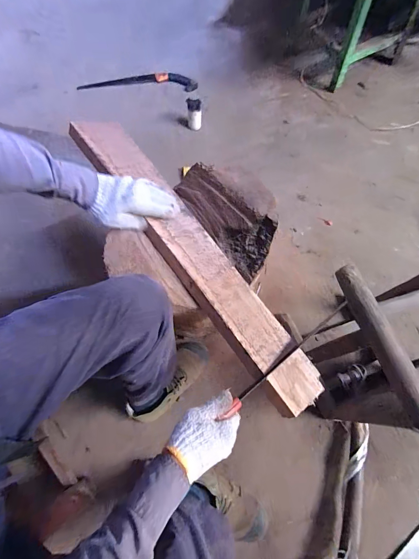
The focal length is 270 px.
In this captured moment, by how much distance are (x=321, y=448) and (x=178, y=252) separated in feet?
2.11

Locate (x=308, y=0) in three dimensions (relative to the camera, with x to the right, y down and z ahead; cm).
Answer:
(44.9, -127.1, 125.0)

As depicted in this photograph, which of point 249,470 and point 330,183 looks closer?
point 249,470

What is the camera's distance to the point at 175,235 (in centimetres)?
56.6

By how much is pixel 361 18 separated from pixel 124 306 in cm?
141.9

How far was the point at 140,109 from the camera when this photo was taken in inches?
50.71

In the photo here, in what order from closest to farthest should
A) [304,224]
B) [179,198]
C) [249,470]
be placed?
[179,198]
[249,470]
[304,224]

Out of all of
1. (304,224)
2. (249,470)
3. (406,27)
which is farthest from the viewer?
(406,27)

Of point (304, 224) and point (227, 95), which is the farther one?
point (227, 95)

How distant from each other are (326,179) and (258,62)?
73.9cm

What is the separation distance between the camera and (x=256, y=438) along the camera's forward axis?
74.5cm

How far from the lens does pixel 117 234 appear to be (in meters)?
0.54

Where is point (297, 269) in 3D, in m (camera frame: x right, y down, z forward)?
(0.292, -0.034, 0.915)

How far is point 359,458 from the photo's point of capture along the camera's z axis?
69.1 centimetres

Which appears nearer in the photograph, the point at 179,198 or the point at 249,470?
the point at 179,198

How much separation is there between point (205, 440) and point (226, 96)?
4.761ft

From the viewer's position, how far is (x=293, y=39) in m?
1.30

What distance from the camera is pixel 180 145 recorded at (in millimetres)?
1195

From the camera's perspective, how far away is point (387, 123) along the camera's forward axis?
1.22m

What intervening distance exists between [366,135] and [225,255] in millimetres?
938

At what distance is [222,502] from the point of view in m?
0.60

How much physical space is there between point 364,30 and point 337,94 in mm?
217

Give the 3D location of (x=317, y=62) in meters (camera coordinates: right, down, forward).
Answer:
(0.491, -0.991, 1.254)
